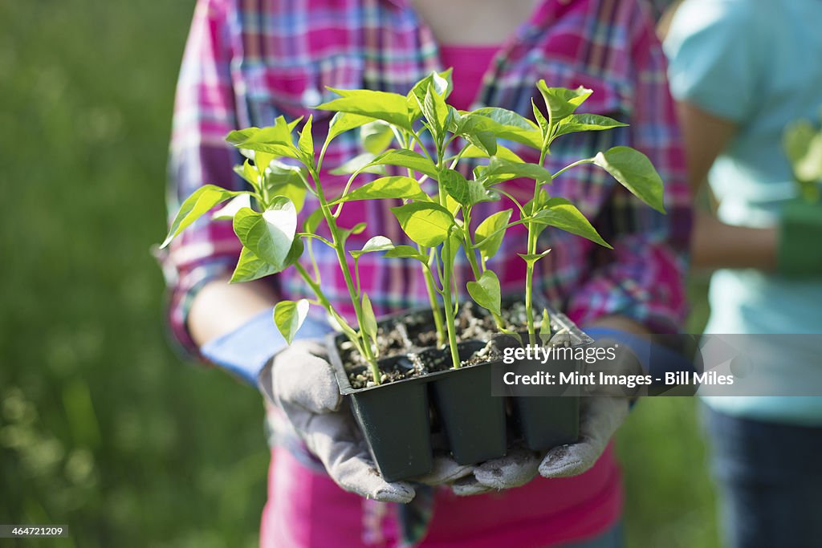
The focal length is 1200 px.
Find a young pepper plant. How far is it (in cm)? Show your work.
Pixel: (279, 221)
Edges: (245, 131), (376, 382)
Span in pixels = √((376 − 245)² + (382 − 131)²) = 283 px
Real span ≈ 16.0 cm
Distance from the camera = focal length × real span ÷ span in pixels = 1200 × 16.0 ÷ 283 = 67.8 cm
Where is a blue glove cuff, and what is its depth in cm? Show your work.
Pixel: (255, 345)
Edges: (209, 360), (324, 322)
Span in pixels = √((324 − 209)² + (360 − 322)²) = 121 px
Real span ≈ 8.3 cm
Distance from the camera = focal length × real span ÷ span in pixels = 1200 × 8.3 ÷ 121 = 82.3 cm
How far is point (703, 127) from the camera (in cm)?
103.7
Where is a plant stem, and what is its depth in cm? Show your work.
Pixel: (347, 277)
Edges: (315, 172), (377, 383)
Span in pixels = √((377 − 315)² + (383 − 172)²) = 220 px
Real span ≈ 13.0 cm
Distance from the camera = focal length × real span ÷ span in pixels = 1200 × 13.0 ÷ 220 = 70.9 cm
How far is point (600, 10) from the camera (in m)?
0.898
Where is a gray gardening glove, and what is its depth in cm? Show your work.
Pixel: (327, 420)
Edges: (278, 353), (384, 501)
Span in pixels = √((384 − 278)² + (501 − 353)²) = 182 px
Real span ≈ 11.3 cm
Distance from the camera = focal length × real span ÷ span in pixels = 1200 × 11.3 ÷ 182 = 74.5 cm
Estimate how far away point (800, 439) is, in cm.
106.1
